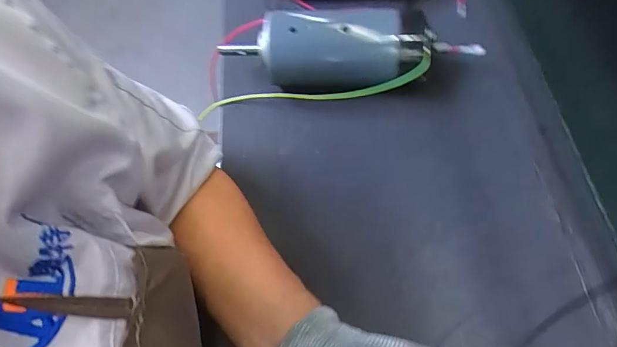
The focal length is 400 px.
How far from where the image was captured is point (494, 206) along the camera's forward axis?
14.20 inches

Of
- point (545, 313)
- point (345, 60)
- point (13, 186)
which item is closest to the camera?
point (13, 186)

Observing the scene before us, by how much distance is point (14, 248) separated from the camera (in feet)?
0.488

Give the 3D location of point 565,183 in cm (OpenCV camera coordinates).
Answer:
(23.2, 0.9, 36.3)

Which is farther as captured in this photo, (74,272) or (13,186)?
(74,272)

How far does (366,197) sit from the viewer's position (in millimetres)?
380

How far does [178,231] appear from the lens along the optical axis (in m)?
0.290

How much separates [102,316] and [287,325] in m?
0.104

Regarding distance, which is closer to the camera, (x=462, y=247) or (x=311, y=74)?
(x=462, y=247)

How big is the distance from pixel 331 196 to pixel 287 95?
11.5cm

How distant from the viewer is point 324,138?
0.417m

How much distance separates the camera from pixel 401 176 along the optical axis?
38.2 cm

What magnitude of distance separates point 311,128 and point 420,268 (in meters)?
0.176

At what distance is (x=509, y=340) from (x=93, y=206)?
0.301 metres

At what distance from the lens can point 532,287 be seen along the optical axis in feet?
1.078

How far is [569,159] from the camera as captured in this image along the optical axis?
1.223ft

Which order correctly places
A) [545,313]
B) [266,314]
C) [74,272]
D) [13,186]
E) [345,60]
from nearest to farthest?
[13,186], [74,272], [266,314], [545,313], [345,60]

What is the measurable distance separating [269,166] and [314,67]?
11.1 centimetres

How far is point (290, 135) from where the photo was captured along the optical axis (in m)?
0.425

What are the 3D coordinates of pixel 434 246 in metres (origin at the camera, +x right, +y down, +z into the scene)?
(0.110, 0.063, 0.350)

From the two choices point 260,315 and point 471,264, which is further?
point 471,264

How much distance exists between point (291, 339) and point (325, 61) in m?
0.271

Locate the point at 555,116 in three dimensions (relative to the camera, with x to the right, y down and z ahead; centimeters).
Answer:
(24.0, -5.6, 39.1)
